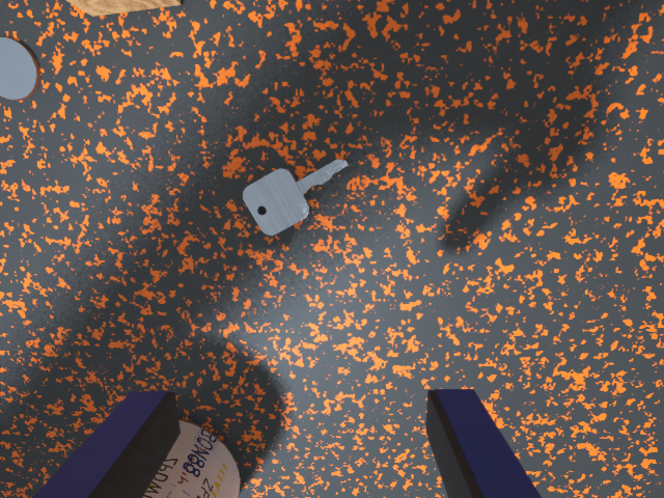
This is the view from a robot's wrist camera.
Estimate the left/right move needed to align the gripper with the key. Answer: Left 1.3 cm
How close are the fingertips to the surface at [56, 236], distance-wise? Answer: 14.9 cm
How much should the end effector move right or left, up or down, and forward or back to get to the coin? Answer: Left 12.5 cm, up 10.3 cm and forward 7.5 cm
